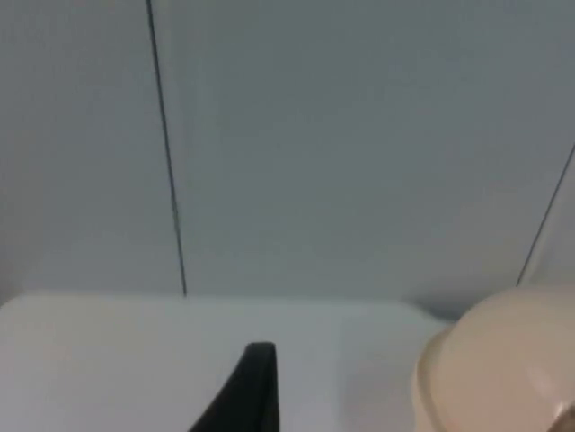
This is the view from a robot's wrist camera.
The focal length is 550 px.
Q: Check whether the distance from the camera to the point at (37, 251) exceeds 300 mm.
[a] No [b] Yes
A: b
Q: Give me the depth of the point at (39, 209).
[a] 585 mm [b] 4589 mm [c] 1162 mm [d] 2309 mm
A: a
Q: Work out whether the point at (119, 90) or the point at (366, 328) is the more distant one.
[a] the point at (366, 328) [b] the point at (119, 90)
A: a
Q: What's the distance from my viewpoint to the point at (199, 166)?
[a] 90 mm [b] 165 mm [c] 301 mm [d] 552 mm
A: d
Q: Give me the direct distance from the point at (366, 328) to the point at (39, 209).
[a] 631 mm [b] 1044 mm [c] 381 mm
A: c
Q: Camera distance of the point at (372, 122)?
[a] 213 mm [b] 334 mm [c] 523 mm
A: c
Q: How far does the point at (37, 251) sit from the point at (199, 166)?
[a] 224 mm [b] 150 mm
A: a
